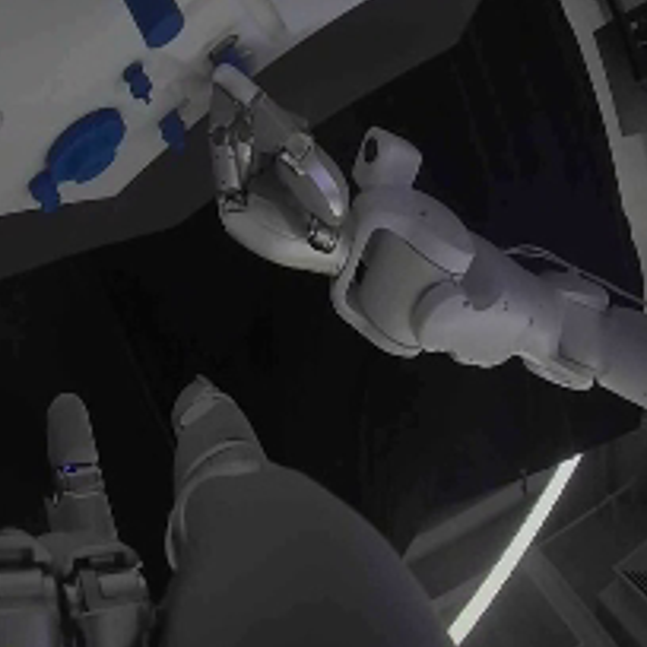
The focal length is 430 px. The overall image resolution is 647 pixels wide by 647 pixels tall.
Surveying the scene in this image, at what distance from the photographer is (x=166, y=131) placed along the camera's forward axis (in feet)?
1.137

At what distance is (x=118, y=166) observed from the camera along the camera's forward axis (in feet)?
1.209

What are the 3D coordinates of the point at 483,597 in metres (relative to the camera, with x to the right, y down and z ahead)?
(0.674, 0.784, 1.503)

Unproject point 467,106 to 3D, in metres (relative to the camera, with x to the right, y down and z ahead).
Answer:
(0.477, -0.563, 1.361)

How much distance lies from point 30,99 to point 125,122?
11.7cm

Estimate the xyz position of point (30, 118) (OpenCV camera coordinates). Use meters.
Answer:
(-0.157, -0.108, 0.206)

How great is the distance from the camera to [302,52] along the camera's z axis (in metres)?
0.413

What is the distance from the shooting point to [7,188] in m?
0.244

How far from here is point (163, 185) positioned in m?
0.529

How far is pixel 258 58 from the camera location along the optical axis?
0.349m

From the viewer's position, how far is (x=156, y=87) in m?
0.293

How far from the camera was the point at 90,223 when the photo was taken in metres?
0.453

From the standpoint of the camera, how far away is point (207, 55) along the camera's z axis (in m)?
0.282
